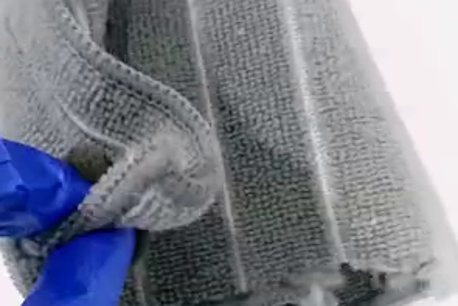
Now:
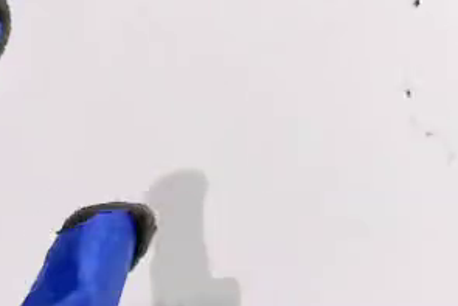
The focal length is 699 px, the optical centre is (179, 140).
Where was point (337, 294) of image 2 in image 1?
out of view
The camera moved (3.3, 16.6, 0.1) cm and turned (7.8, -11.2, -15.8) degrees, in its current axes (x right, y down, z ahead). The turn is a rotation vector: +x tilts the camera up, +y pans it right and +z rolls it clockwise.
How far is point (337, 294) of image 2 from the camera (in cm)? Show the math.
Match in image 1: out of view, so can't triangulate
Depth by eye: about 13.8 cm
